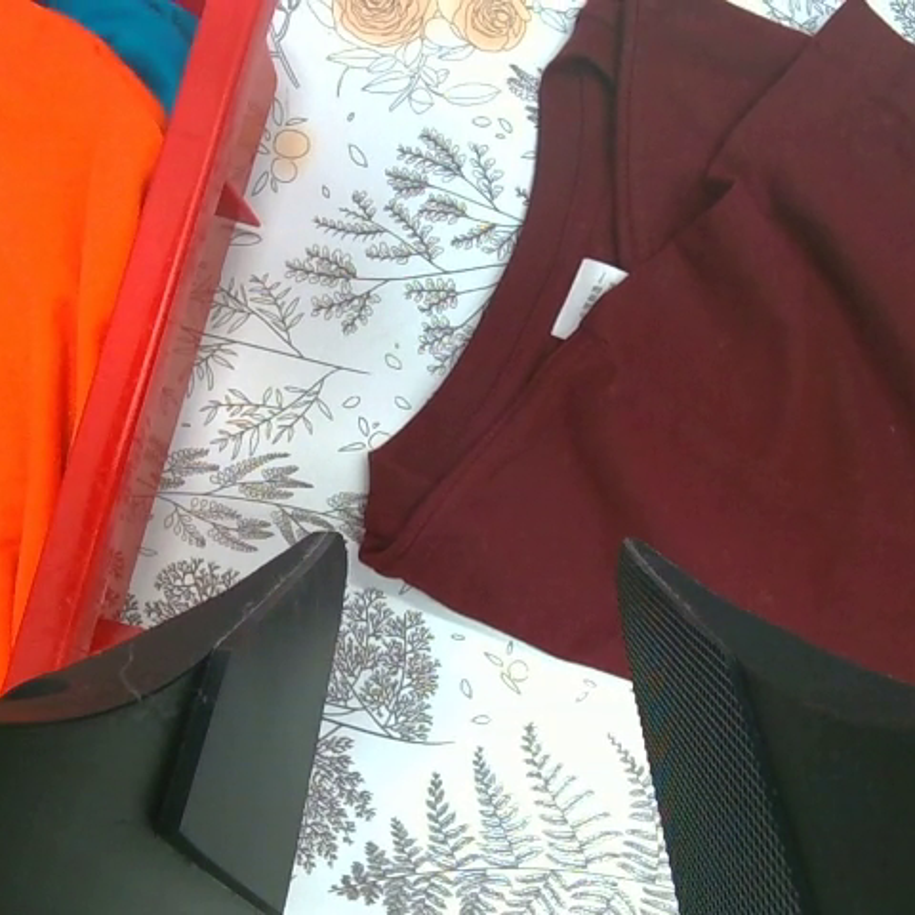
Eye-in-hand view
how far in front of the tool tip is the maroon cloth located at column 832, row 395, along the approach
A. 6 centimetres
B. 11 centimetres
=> B
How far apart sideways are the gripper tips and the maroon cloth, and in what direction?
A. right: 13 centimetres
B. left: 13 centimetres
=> A
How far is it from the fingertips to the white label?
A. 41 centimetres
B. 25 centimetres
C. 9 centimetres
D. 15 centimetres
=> D
